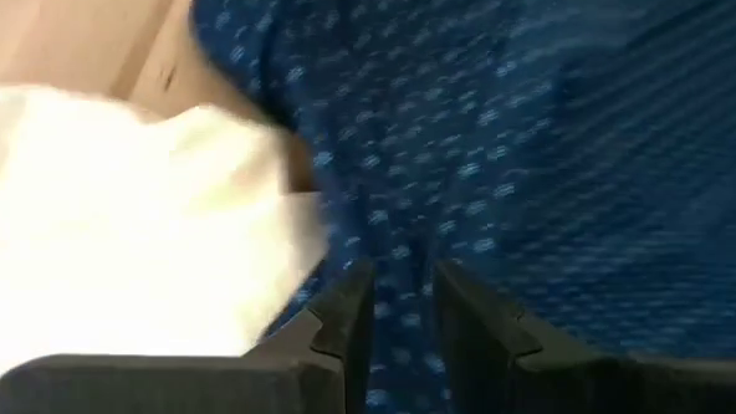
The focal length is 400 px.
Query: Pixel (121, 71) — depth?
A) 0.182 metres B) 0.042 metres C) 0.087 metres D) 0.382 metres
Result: A) 0.182 metres
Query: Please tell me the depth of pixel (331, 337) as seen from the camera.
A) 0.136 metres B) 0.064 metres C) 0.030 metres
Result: B) 0.064 metres
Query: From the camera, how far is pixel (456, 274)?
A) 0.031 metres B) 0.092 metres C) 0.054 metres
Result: B) 0.092 metres
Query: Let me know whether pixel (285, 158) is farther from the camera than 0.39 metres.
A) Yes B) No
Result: B) No
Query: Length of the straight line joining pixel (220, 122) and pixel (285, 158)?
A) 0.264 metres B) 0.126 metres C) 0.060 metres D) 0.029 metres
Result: D) 0.029 metres
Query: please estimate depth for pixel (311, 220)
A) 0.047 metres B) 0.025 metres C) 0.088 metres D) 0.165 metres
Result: D) 0.165 metres
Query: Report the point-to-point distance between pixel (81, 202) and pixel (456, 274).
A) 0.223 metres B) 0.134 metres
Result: B) 0.134 metres
